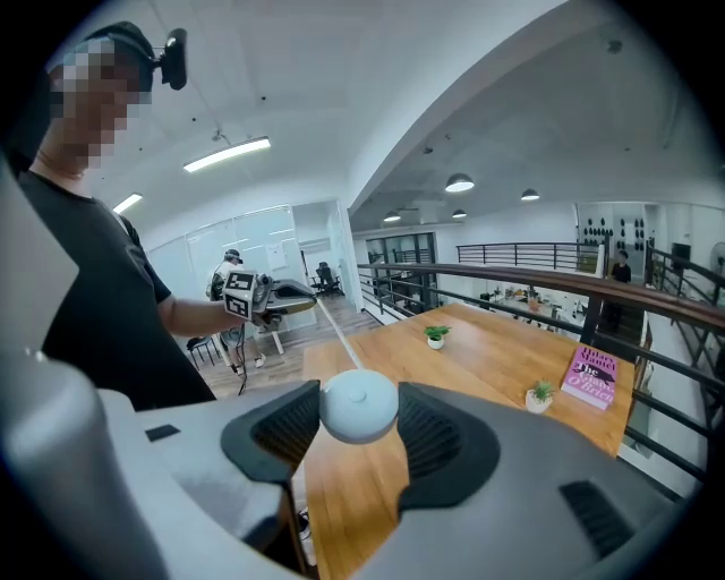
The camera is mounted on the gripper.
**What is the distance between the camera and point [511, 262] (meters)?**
5.22

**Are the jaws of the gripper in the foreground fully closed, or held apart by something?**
Held apart, gripping an object

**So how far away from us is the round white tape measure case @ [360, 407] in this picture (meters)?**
0.09

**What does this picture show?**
A gripper holds a round white object with a pale strip running from it towards a second gripper held by a person in a black shirt, beside a wooden table with two small potted plants and a pink book in a bright office with railings.

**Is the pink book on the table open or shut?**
Shut

